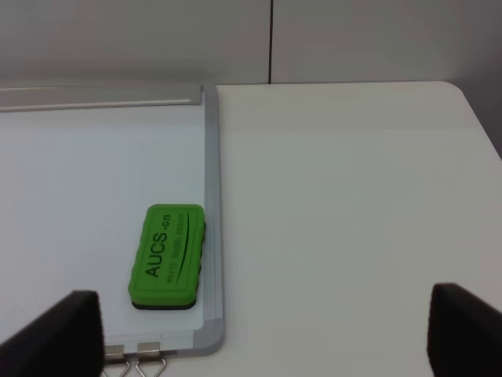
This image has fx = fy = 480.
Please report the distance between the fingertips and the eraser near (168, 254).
From the fingertips, the distance to the eraser near (168, 254) comes to 33.4 centimetres.

